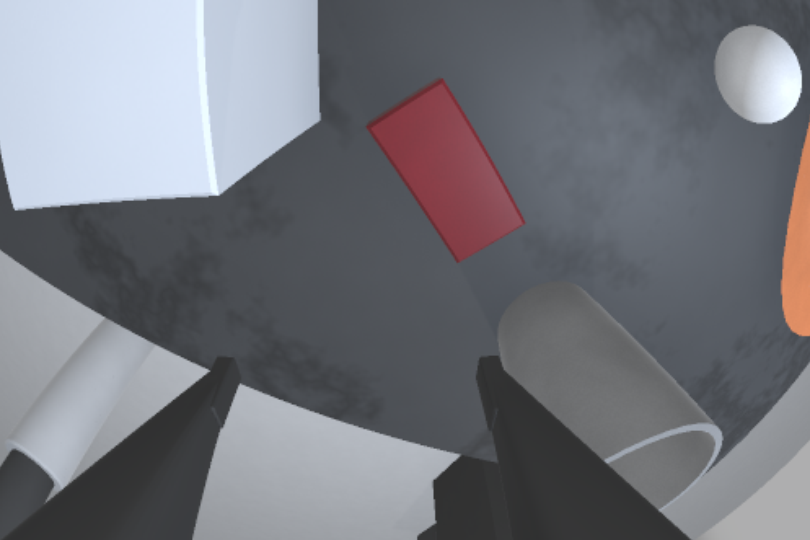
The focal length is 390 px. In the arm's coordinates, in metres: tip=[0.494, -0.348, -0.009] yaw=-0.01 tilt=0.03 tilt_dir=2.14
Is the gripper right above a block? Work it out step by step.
Block: pixel (447, 168)
Spot straight below the gripper: (367, 258)
Gap right in the image ~ 0.030 m
Gap up in the image ~ 0.041 m
Image right, in the arm's axes = (cos(yaw), sin(yaw)) = (cos(-0.01), sin(-0.01)) = (1.000, -0.010)
Image up, in the arm's axes = (-sin(yaw), cos(yaw)) = (0.010, 1.000)
Move = gap right * image right + gap up * image up = 0.030 * (1.000, -0.010) + 0.041 * (0.010, 1.000) = (0.030, 0.041) m
Goal = tip + move = (0.494, -0.348) + (0.030, 0.041) = (0.524, -0.307) m
Length of the move = sqrt(0.030**2 + 0.041**2) = 0.051 m
Lined up (within 0.02 m)? 0.051 >= 0.02, so no
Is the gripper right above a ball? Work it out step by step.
Ball: pixel (758, 74)
Spot straight below the gripper: (367, 258)
Gap right in the image ~ 0.151 m
Gap up in the image ~ 0.093 m
Image right, in the arm's axes = (cos(yaw), sin(yaw)) = (cos(-0.01), sin(-0.01)) = (1.000, -0.010)
Image up, in the arm's axes = (-sin(yaw), cos(yaw)) = (0.010, 1.000)
Move = gap right * image right + gap up * image up = 0.151 * (1.000, -0.010) + 0.093 * (0.010, 1.000) = (0.152, 0.091) m
Goal = tip + move = (0.494, -0.348) + (0.152, 0.091) = (0.646, -0.257) m
Length of the move = sqrt(0.152**2 + 0.091**2) = 0.177 m
Lined up (within 0.02 m)? 0.177 >= 0.02, so no
